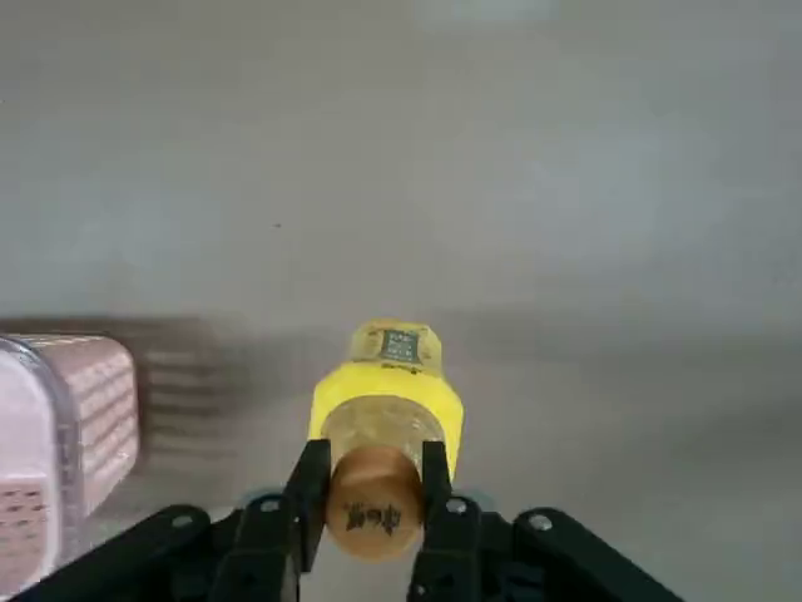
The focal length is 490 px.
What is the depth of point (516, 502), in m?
0.553
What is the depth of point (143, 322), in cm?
50.4
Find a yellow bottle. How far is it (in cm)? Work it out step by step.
Position in the image: (389, 401)
Edges: (310, 430), (458, 449)
Size in the image = √((458 - 310)² + (449 - 430)²) = 149 px
True size ≈ 5.7 cm
Depth = focal length × true size / size in the image = 490 × 5.7 / 149 = 18.7 cm
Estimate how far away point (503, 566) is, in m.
0.099
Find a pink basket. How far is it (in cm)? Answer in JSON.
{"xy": [68, 388], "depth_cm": 34.3}
